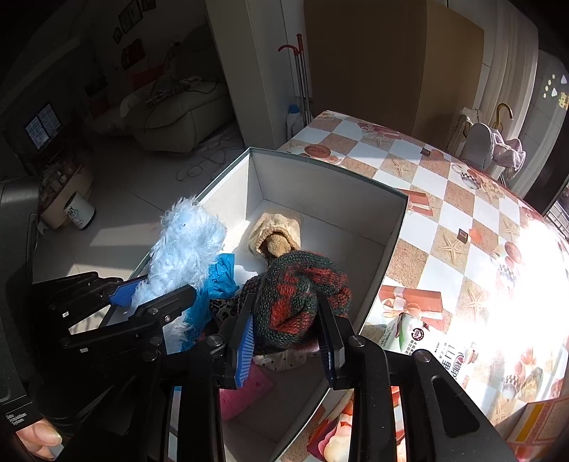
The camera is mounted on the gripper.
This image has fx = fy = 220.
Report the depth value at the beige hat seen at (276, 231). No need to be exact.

That's 25 cm.

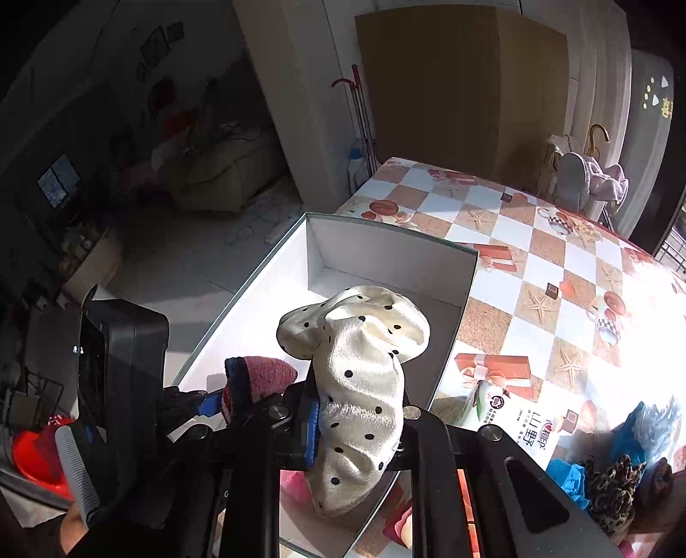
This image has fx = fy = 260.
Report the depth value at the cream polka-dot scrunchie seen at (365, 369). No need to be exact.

That's 9 cm.

